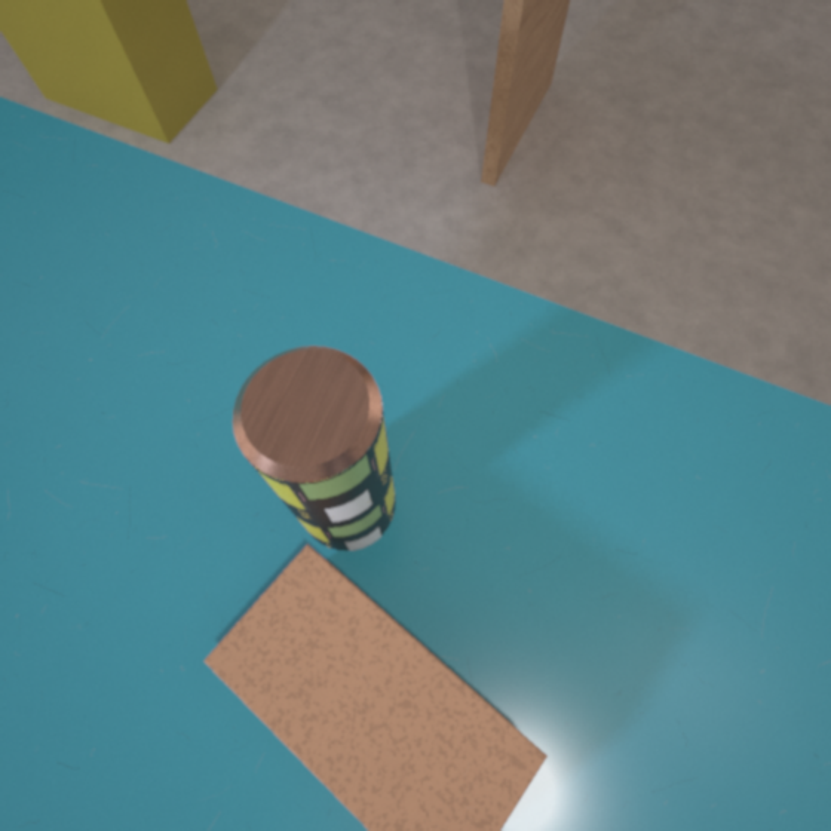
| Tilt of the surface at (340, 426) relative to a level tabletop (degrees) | 0 |
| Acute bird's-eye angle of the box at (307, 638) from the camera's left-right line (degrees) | 39 |
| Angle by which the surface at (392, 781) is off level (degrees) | 0 |
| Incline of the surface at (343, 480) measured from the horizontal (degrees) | 89 |
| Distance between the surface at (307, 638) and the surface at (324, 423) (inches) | 4.3 |
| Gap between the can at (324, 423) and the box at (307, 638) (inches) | 0.3 |
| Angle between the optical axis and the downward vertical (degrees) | 24 |
